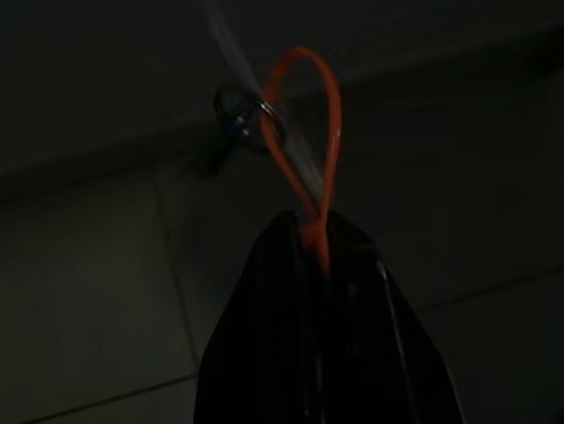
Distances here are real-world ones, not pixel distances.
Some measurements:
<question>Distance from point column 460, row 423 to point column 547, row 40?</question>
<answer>About 818 mm</answer>
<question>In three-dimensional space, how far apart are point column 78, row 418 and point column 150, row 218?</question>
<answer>About 243 mm</answer>
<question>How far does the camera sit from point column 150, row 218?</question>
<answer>About 740 mm</answer>
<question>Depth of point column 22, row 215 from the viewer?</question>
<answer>About 750 mm</answer>
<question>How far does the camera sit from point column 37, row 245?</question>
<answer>About 742 mm</answer>
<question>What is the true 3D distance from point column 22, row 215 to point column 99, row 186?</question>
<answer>About 106 mm</answer>
